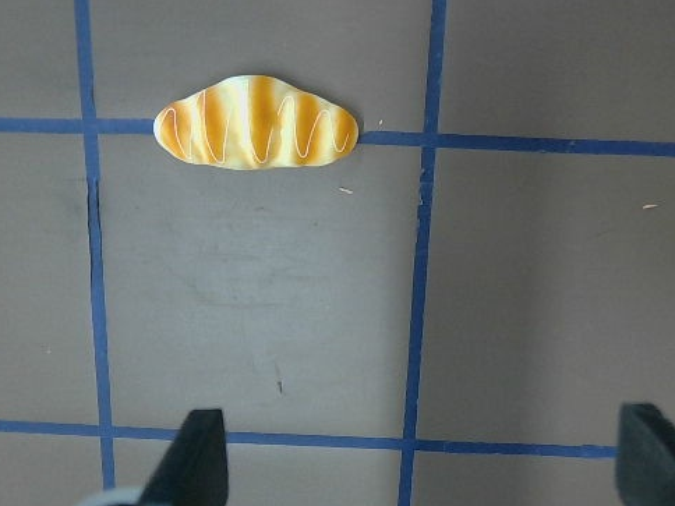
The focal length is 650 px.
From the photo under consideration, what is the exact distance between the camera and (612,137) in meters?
0.444

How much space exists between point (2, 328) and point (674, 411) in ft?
1.702

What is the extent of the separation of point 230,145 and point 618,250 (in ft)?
0.928

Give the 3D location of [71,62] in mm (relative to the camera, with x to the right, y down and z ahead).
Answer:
(-181, -130, 458)

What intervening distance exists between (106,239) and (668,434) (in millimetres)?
433

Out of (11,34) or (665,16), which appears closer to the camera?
(665,16)

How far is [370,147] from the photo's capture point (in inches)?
18.01

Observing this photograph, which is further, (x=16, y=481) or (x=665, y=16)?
(x=16, y=481)

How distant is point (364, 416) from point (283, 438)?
67 millimetres

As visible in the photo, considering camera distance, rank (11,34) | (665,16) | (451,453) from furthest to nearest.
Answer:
1. (451,453)
2. (11,34)
3. (665,16)

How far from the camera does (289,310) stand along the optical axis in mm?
490

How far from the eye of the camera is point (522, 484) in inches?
20.16

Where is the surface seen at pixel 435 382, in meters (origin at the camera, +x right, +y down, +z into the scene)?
(0.075, 0.100, 0.496)

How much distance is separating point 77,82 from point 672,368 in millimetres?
479

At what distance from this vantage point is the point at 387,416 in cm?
50.5

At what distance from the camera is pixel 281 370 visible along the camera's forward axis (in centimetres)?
50.2

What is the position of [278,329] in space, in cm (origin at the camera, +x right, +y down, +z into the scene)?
(-4.4, 5.8, 49.4)

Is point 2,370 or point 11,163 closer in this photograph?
point 11,163

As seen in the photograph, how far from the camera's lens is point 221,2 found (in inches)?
17.40

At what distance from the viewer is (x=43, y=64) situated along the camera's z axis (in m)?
0.459

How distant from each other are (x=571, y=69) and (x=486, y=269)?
150 mm

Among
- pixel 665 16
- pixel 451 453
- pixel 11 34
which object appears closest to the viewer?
pixel 665 16

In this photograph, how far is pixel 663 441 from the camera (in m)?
0.120
